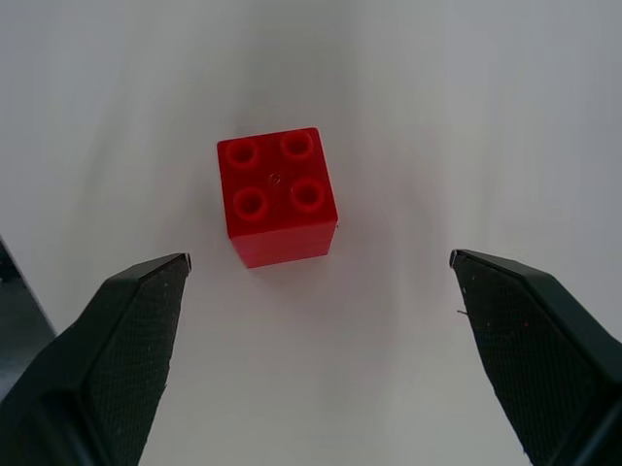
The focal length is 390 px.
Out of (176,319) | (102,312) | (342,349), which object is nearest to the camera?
(102,312)

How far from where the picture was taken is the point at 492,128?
0.156 metres

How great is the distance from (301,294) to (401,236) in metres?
0.042

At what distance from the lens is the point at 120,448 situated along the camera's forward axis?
64mm

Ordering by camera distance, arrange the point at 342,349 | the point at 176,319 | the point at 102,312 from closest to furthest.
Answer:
the point at 102,312
the point at 176,319
the point at 342,349

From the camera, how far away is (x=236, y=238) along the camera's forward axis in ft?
0.337

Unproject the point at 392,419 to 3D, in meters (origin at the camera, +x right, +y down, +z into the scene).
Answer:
(0.027, 0.058, 0.117)

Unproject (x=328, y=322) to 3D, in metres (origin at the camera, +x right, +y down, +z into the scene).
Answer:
(0.008, 0.031, 0.129)

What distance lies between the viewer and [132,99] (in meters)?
0.155

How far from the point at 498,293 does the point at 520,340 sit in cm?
1.2

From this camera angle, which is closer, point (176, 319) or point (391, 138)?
point (176, 319)

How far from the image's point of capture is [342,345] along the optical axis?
0.414 ft

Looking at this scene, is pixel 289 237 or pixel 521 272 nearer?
pixel 521 272

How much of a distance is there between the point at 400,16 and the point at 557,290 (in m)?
0.150

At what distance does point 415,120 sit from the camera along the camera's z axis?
0.512 feet

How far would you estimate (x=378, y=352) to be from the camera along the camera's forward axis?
12.5 centimetres

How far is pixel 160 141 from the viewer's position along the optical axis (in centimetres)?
14.8

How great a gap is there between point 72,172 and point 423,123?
0.454 feet

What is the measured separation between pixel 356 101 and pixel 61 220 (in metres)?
0.122

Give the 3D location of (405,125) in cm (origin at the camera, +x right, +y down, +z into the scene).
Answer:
(4.1, -4.3, 15.5)

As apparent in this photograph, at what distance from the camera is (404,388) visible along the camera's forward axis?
12.0 centimetres

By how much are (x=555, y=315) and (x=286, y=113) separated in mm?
122

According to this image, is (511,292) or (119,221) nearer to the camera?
(511,292)
